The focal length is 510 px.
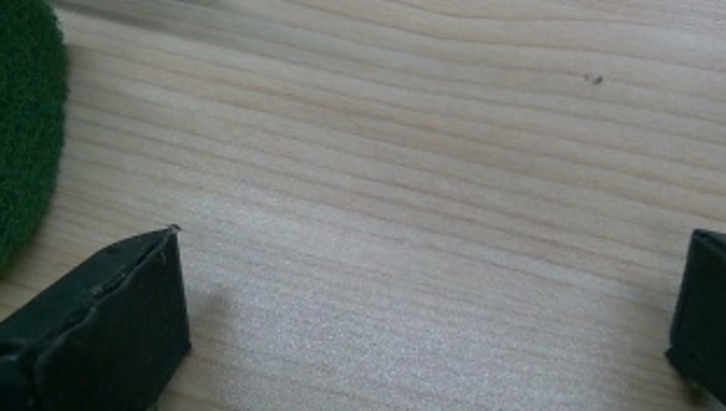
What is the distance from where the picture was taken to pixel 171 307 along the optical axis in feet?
0.260

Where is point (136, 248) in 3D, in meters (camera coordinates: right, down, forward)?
(-0.033, 0.006, 0.075)

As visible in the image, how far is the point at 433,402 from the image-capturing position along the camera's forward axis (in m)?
0.090

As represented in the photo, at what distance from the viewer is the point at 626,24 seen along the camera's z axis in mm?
131

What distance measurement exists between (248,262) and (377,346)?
31 mm

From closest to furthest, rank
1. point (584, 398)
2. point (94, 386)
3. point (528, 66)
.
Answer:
point (94, 386), point (584, 398), point (528, 66)

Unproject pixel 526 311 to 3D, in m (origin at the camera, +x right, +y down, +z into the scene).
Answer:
(0.032, 0.021, 0.097)

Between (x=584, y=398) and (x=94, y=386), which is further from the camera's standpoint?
(x=584, y=398)

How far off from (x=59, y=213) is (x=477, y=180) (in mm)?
91

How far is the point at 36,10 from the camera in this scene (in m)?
0.119

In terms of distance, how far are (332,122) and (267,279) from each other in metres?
0.040

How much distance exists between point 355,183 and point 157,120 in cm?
5.1

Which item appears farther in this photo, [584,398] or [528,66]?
[528,66]

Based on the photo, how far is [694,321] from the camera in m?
0.076

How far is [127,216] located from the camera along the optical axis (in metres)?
0.111

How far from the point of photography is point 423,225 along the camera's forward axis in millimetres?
106

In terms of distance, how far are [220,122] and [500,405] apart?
0.086m

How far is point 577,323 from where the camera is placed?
0.312 feet

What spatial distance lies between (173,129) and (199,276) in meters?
0.038

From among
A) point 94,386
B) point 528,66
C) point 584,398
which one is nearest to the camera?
point 94,386

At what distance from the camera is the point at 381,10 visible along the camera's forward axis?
137mm

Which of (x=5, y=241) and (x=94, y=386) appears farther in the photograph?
(x=5, y=241)

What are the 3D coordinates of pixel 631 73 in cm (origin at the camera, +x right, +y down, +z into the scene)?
(6.7, -3.3, 12.3)
